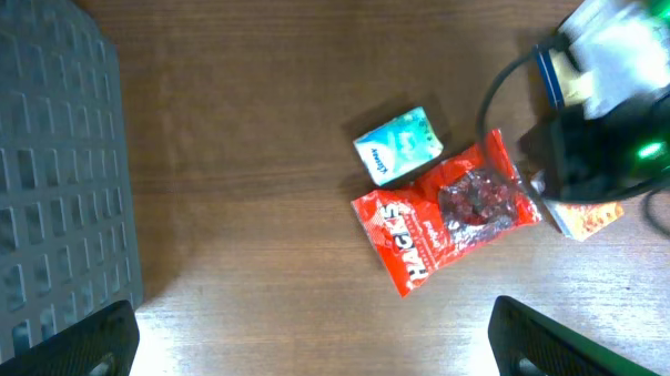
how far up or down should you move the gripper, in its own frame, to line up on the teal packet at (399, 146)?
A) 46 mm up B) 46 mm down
B)

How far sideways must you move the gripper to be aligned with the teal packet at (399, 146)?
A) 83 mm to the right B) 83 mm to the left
A)

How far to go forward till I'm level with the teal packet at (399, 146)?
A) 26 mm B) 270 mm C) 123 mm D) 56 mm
B)

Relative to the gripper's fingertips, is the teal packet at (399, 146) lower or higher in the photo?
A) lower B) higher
B)

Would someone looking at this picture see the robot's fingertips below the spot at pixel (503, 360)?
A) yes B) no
B)

